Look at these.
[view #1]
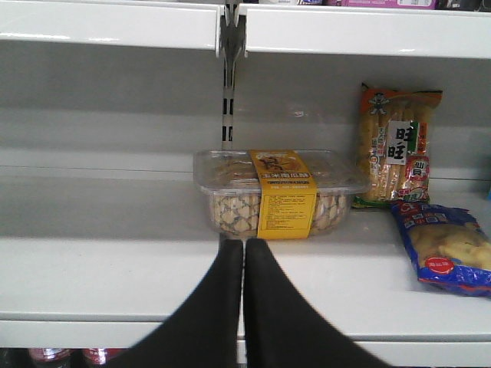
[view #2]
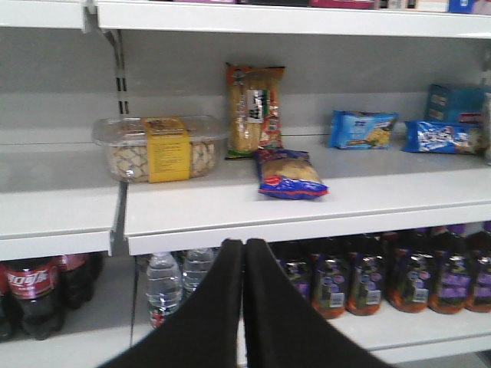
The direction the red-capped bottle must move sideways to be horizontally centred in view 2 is left.
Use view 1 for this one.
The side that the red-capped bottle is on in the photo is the left.
